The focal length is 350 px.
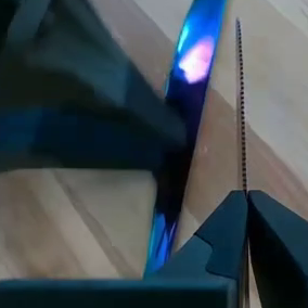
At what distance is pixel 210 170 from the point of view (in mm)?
150

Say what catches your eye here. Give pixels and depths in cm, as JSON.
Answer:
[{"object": "serrated knife", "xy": [240, 93], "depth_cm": 14.9}]

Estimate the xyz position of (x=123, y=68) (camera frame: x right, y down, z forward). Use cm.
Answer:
(-1.1, -3.2, 13.6)

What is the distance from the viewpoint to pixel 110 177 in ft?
0.555

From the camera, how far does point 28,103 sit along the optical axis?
0.123 meters

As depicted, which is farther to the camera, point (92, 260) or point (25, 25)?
point (92, 260)

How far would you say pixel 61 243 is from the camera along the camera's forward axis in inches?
6.93

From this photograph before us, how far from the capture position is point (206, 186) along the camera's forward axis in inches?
5.92

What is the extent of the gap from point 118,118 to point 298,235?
88mm

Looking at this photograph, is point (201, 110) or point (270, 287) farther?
point (201, 110)

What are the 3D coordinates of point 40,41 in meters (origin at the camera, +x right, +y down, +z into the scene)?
(-0.031, -0.032, 0.106)

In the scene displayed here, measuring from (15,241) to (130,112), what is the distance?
9.8cm

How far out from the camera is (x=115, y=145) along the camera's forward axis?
0.152 meters

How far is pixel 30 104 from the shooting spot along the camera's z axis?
0.408ft

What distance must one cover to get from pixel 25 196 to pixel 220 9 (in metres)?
0.130

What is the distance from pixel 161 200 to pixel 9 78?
0.258ft

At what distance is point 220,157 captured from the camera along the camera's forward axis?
0.490 feet

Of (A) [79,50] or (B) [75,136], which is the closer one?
(A) [79,50]
